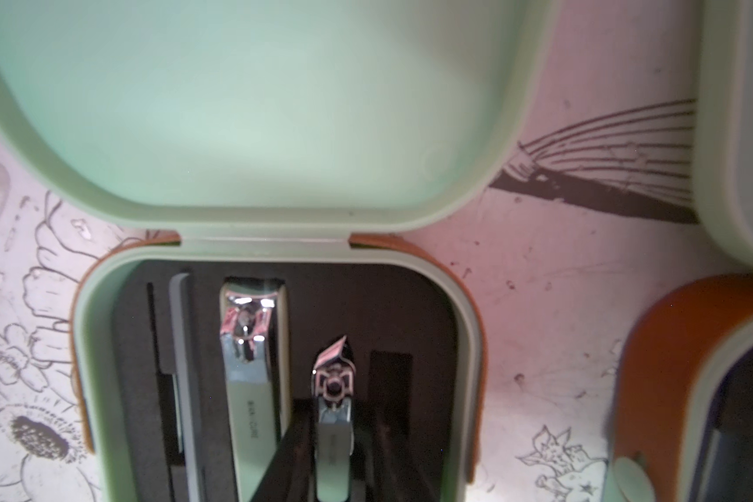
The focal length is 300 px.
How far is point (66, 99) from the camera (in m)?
0.060
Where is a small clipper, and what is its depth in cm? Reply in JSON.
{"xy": [332, 375], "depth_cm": 8.3}
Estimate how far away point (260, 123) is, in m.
0.062
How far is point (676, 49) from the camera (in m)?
0.074
